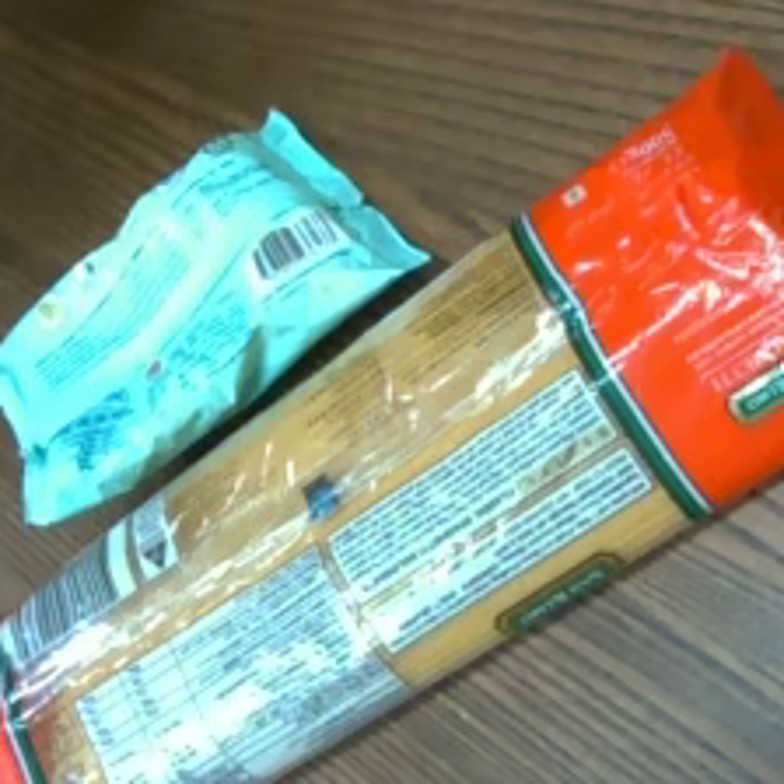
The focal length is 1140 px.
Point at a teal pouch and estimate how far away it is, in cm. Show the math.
Location: (257, 250)
Edges: (19, 440), (347, 178)
Apparent size = √((347 - 19)² + (440 - 178)²) = 420 px
Physical size ≈ 12.4 cm
Depth = focal length × physical size / apparent size = 1140 × 12.4 / 420 = 33.7 cm
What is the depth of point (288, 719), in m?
0.275
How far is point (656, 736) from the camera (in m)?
0.263
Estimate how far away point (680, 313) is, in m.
0.253
